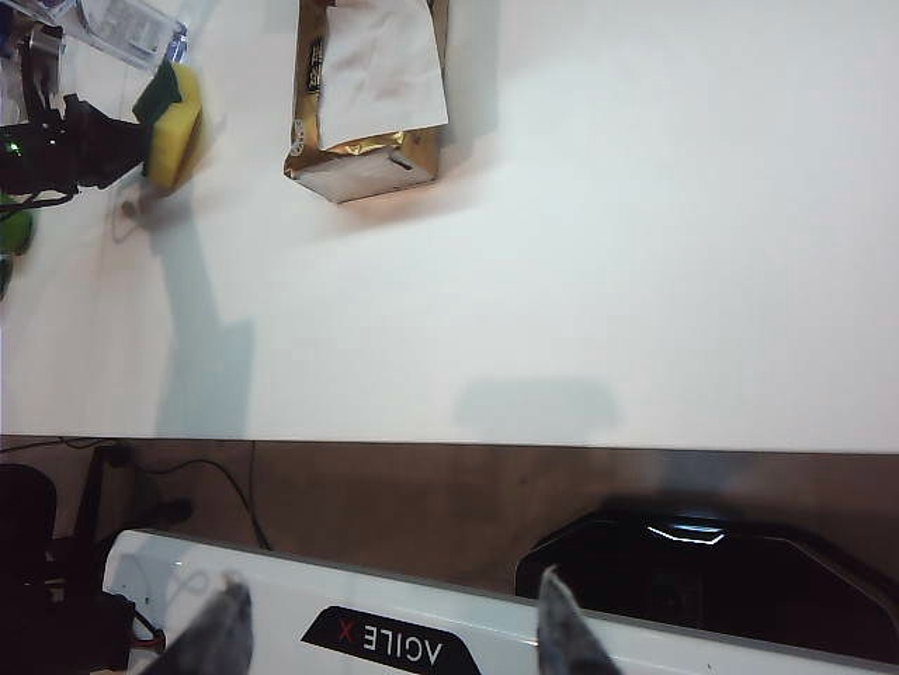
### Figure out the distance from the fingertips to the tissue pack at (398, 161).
about 34.8cm

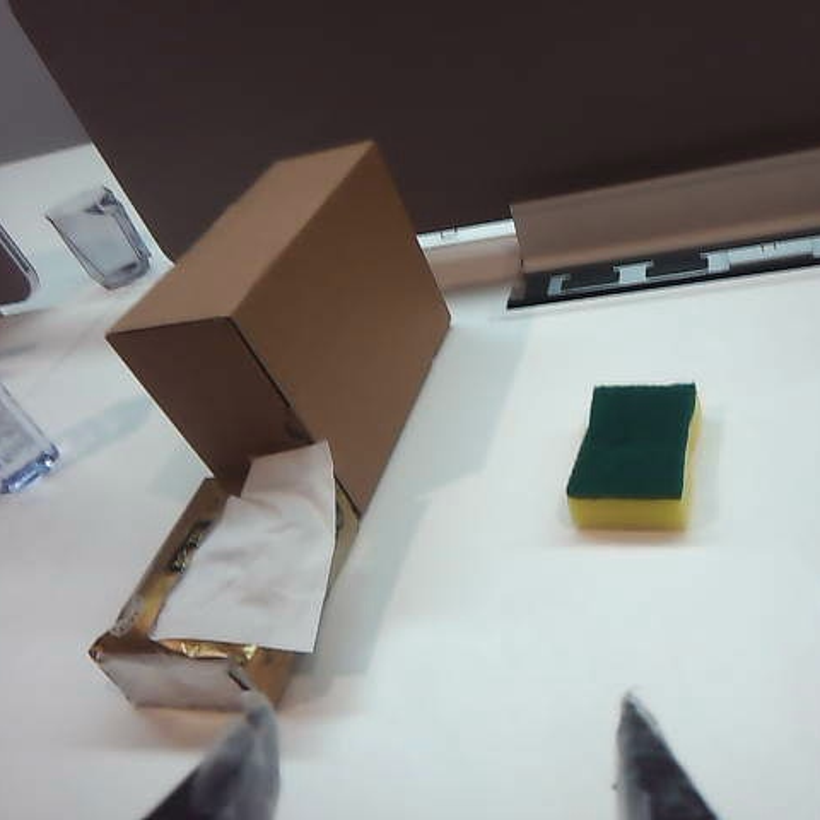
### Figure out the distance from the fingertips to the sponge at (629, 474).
about 37.5cm

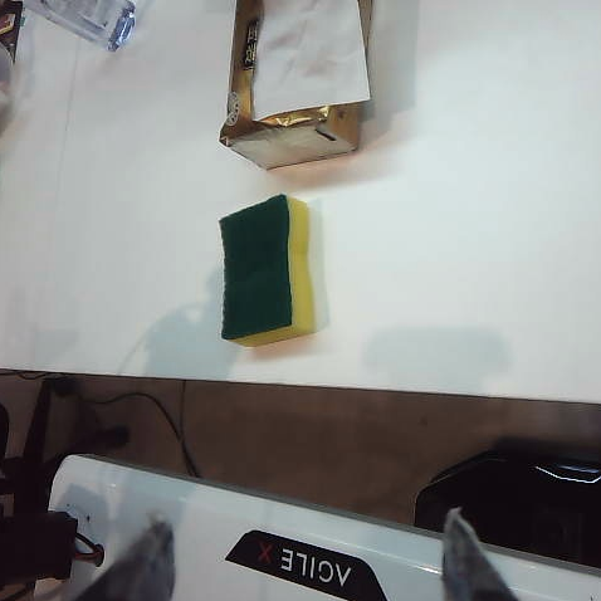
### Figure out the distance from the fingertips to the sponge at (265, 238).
about 35.2cm

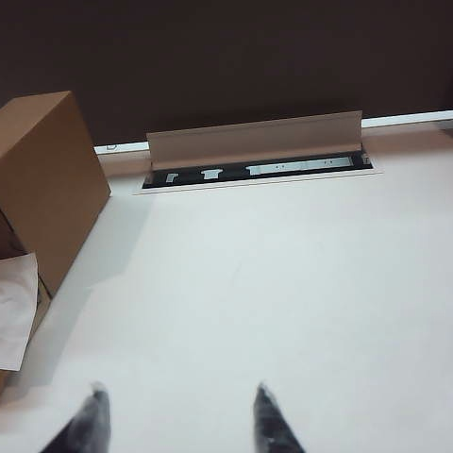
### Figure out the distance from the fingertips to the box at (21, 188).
about 44.3cm

